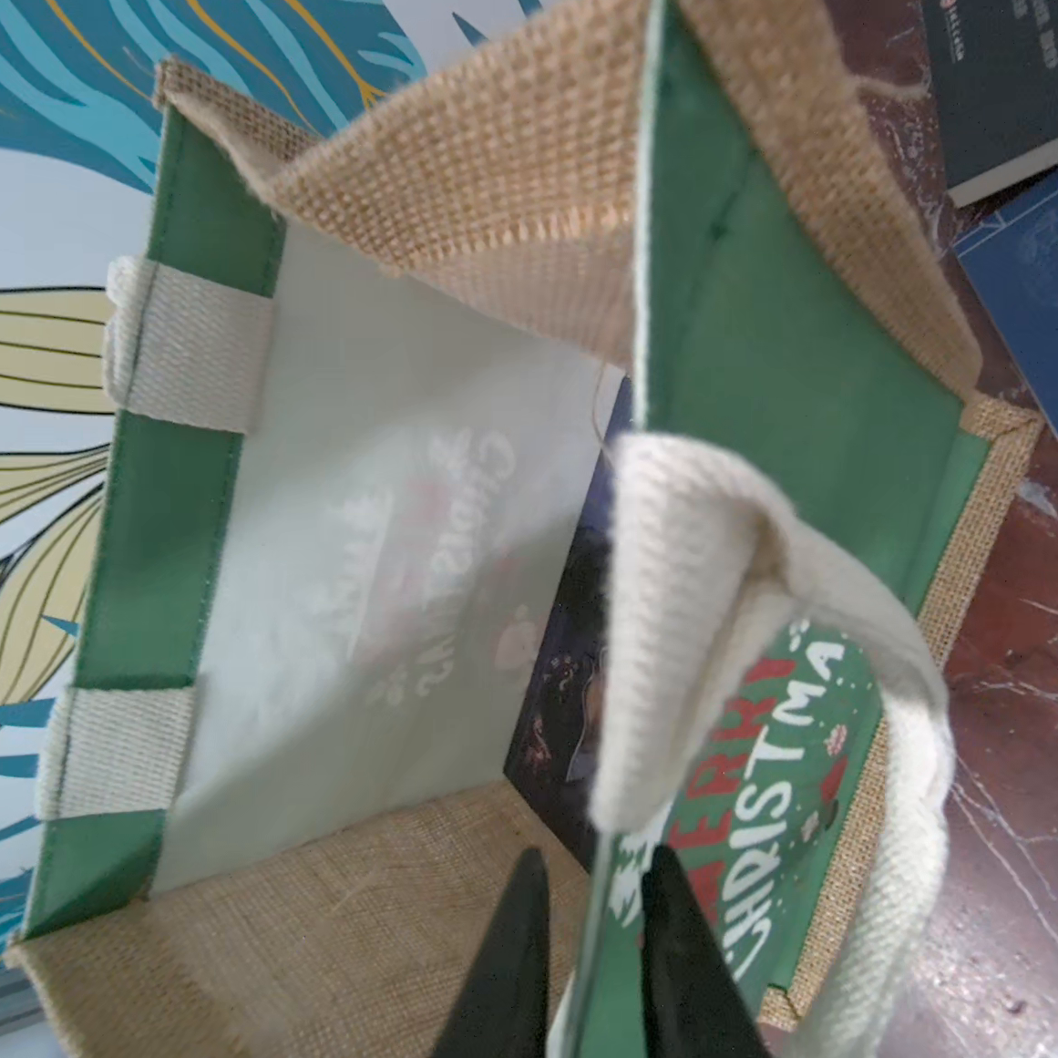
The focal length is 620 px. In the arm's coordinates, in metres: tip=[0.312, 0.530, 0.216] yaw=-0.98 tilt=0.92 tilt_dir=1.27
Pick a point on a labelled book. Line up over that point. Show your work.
Labelled book: pixel (1054, 66)
Where the gripper would land: (911, 751)
Error right in the picture: about 0.074 m
Error up in the picture: about 0.229 m
Picture right, in the arm's axes = (cos(yaw), sin(yaw)) = (cos(-0.98), sin(-0.98)) = (0.557, -0.830)
Picture up, in the arm's axes = (-sin(yaw), cos(yaw)) = (0.830, 0.557)
Move = error right * picture right + error up * picture up = 0.074 * (0.557, -0.830) + 0.229 * (0.830, 0.557) = (0.231, 0.066) m
New position = tip + move = (0.312, 0.530) + (0.231, 0.066) = (0.543, 0.596) m
Distance to move = sqrt(0.231^2 + 0.066^2) = 0.240 m
Lined up to begin with (within 0.02 m)? 0.240 >= 0.02, so no
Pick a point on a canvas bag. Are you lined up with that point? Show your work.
Canvas bag: pixel (477, 187)
Where the gripper would land: (911, 751)
Error right in the picture: about 0.000 m
Error up in the picture: about 0.094 m
Picture right, in the arm's axes = (cos(yaw), sin(yaw)) = (cos(-0.98), sin(-0.98)) = (0.557, -0.830)
Picture up, in the arm's axes = (-sin(yaw), cos(yaw)) = (0.830, 0.557)
Move = error right * picture right + error up * picture up = 0.000 * (0.557, -0.830) + 0.094 * (0.830, 0.557) = (0.078, 0.052) m
New position = tip + move = (0.312, 0.530) + (0.078, 0.052) = (0.390, 0.582) m
Distance to move = sqrt(0.078^2 + 0.052^2) = 0.094 m
Lined up (within 0.02 m)? 0.094 >= 0.02, so no
